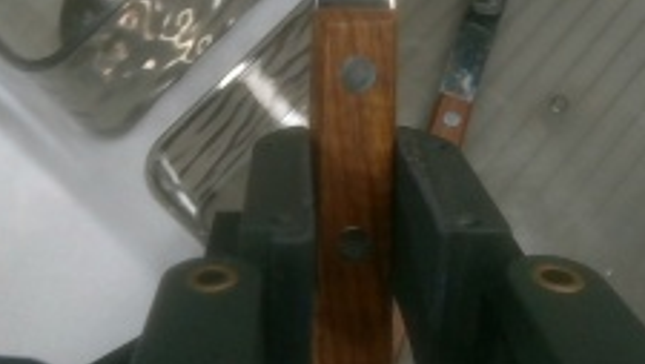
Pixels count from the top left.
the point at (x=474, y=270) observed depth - 3in.
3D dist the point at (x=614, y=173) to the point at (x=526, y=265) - 8in.
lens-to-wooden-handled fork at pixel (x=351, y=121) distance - 3in.
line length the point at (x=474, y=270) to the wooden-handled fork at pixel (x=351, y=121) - 1in.
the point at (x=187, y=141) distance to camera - 6in.
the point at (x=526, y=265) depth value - 3in.
